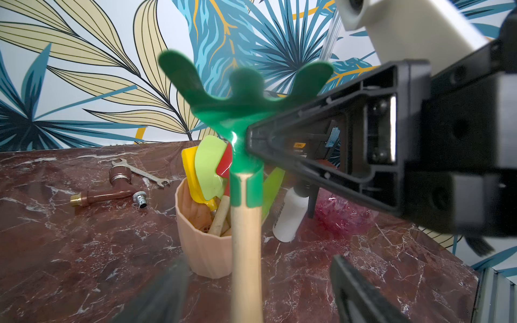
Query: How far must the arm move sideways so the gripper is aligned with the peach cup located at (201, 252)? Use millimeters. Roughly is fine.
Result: 74 millimeters left
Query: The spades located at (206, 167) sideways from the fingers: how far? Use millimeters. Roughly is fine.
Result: 85 millimeters left
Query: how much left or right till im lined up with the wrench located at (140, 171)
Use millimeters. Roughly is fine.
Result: 280 millimeters left
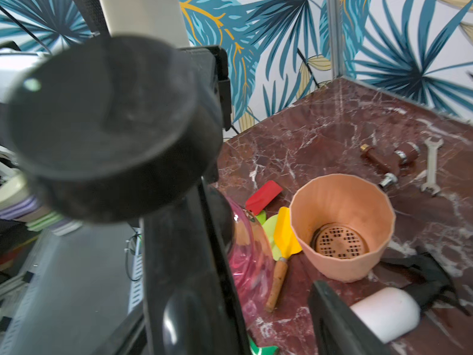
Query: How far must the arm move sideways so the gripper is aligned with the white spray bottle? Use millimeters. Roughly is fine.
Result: 188 millimeters right
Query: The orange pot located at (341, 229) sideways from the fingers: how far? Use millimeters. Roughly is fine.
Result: 186 millimeters right
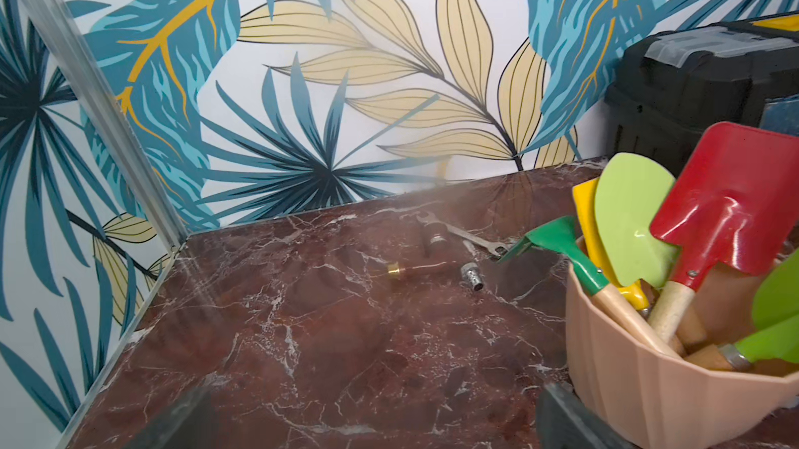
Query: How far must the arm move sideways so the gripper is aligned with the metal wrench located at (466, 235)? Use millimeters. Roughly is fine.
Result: 136 millimeters right
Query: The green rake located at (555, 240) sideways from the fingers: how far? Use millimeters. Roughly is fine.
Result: 143 millimeters right
